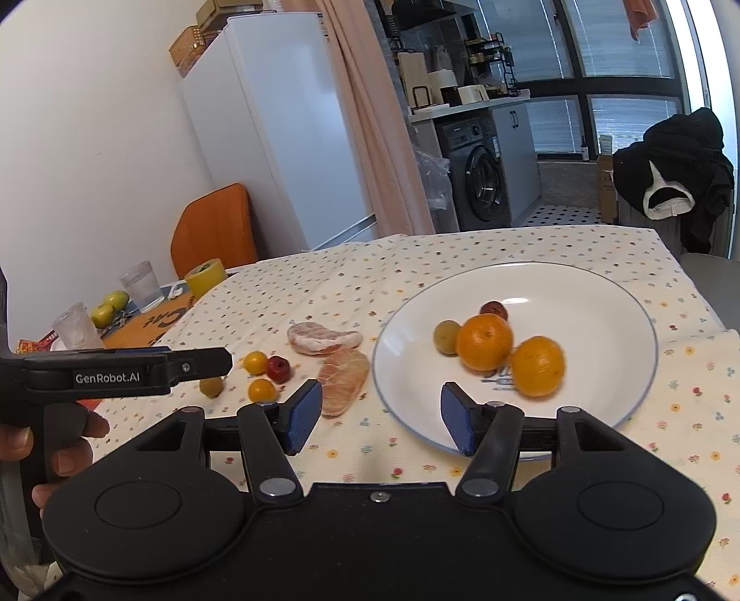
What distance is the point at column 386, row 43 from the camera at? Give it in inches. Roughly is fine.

~47 in

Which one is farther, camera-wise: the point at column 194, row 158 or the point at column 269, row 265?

the point at column 194, row 158

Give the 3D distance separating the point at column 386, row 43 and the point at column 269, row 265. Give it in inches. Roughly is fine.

~49 in

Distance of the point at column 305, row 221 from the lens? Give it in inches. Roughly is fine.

~43 in

